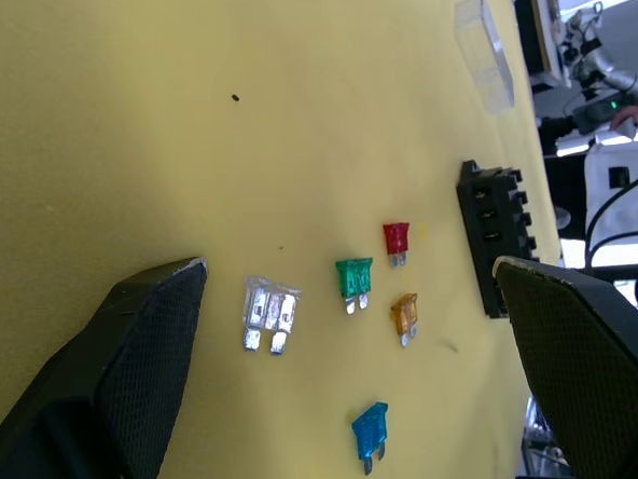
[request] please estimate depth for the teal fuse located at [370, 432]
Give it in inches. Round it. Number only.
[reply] 6
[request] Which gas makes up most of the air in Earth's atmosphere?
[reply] Nitrogen
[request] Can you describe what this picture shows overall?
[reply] A gripper with two dark, textured fingers is held over a yellowish surface where several small, colourful blade fuses are scattered. A black slotted block and a clear plastic piece sit near the far edge. Beyond that edge is a cluttered background with some equipment and cables.
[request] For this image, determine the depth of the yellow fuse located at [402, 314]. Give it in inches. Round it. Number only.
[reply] 7
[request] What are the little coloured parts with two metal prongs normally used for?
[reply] They protect electrical circuits by breaking the connection when too much current flows.
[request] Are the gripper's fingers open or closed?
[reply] Open
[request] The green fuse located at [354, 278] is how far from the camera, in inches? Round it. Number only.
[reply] 6
